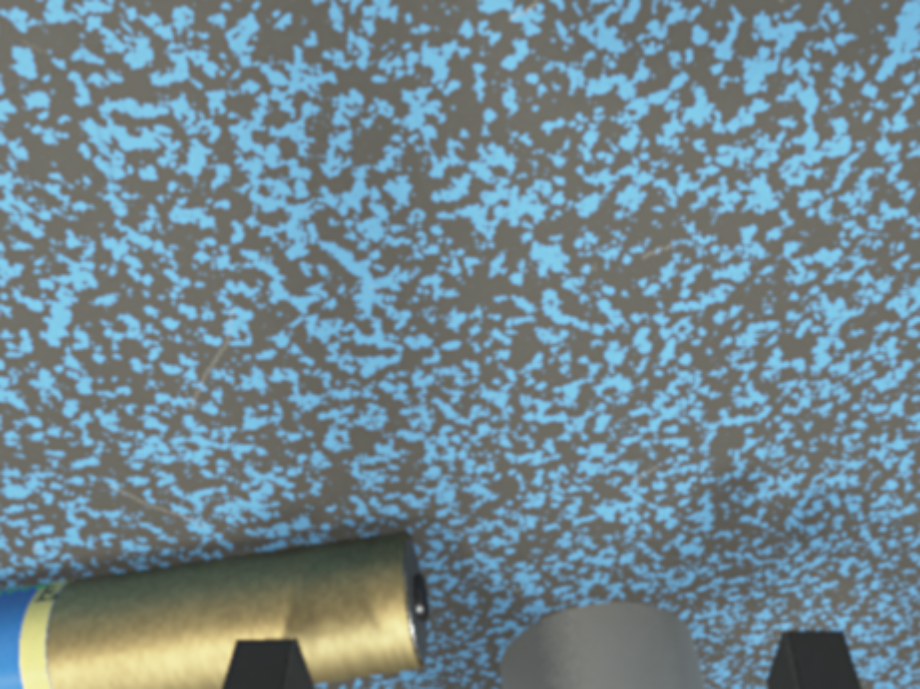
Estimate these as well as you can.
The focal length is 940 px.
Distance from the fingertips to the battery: 5.0 cm.
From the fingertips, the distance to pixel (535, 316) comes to 4.5 cm.
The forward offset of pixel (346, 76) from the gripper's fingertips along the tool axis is 2.9 cm.
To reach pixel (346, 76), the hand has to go left.
